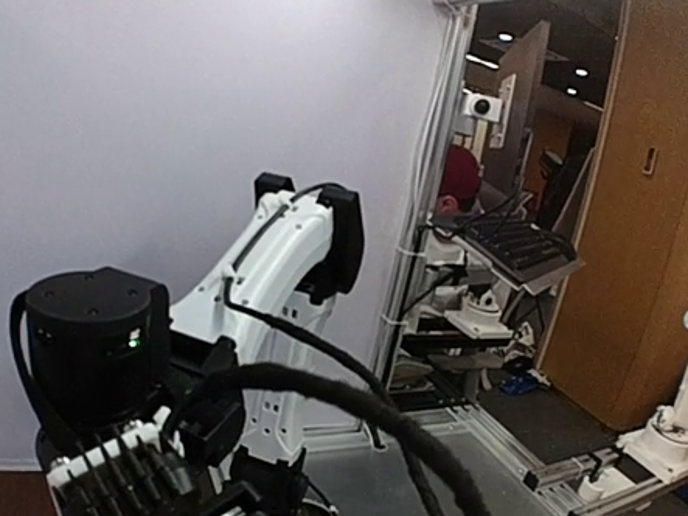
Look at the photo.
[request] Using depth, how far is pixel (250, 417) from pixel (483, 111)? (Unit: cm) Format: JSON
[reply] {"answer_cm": 54.2}
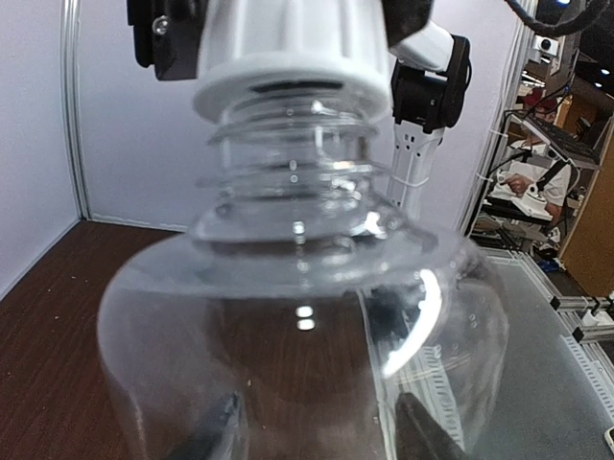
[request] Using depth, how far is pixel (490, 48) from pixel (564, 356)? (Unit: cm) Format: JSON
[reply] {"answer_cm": 67.4}
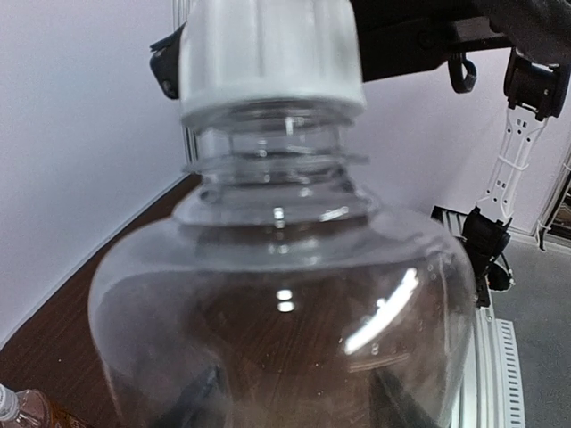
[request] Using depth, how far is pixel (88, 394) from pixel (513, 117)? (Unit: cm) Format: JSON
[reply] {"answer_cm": 73.1}
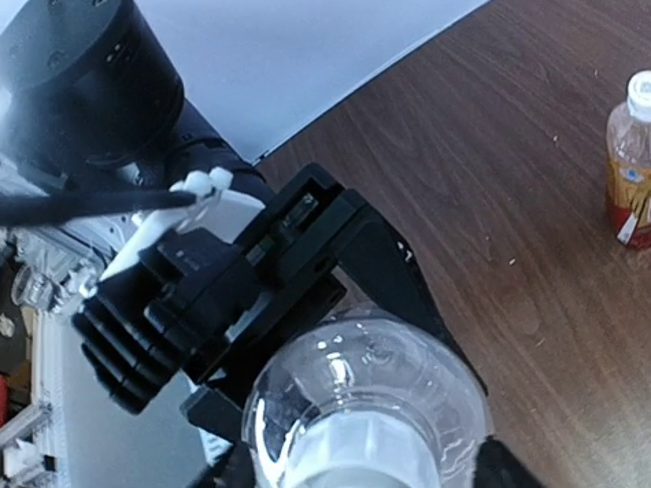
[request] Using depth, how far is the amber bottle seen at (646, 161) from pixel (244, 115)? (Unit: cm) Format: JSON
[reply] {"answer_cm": 56.0}
